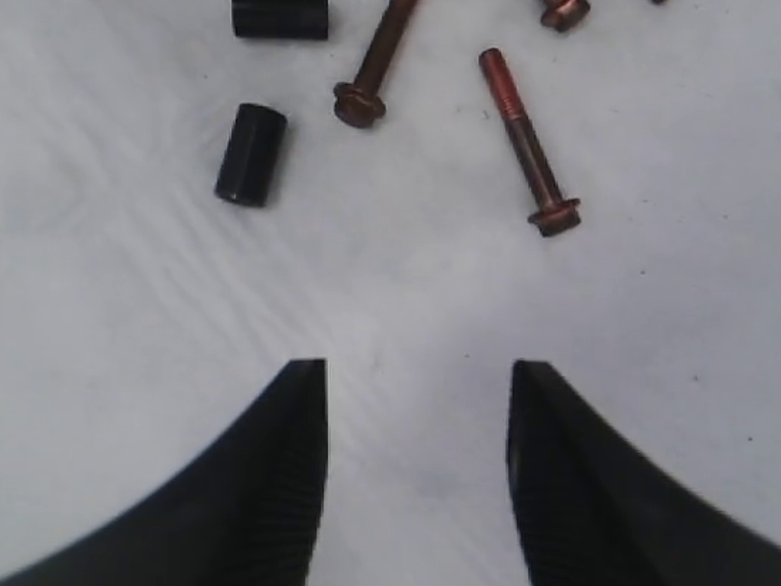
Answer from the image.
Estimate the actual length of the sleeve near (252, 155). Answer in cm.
3.5
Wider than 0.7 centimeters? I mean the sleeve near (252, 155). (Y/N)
Y
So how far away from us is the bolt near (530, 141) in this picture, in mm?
261
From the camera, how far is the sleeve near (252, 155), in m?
0.238
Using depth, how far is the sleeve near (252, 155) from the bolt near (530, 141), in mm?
101
